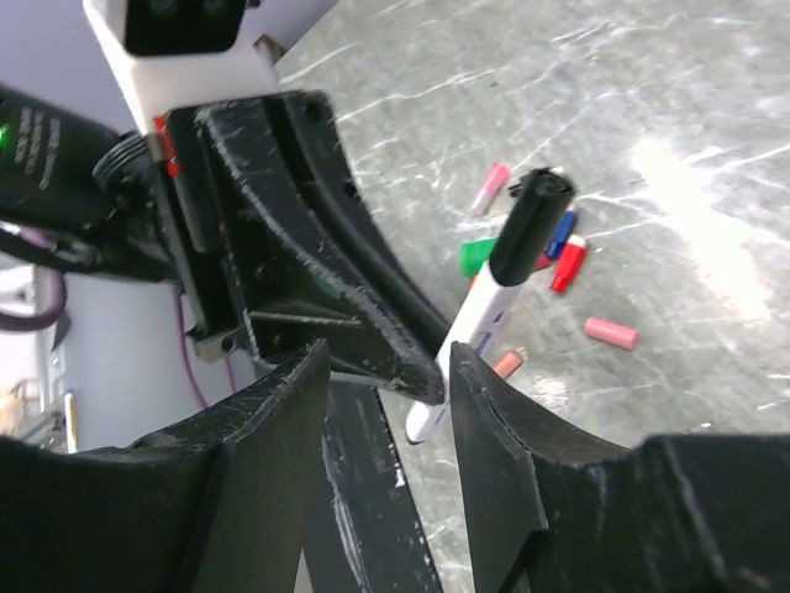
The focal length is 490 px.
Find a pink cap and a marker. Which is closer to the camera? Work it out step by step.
Pink cap: pixel (615, 334), depth ≈ 30.5 cm
Marker: pixel (547, 192), depth ≈ 11.1 cm
Comparison: 11.1 < 30.5
Answer: marker
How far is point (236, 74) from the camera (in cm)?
18.1
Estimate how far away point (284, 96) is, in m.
0.18
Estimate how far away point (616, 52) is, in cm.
34.2
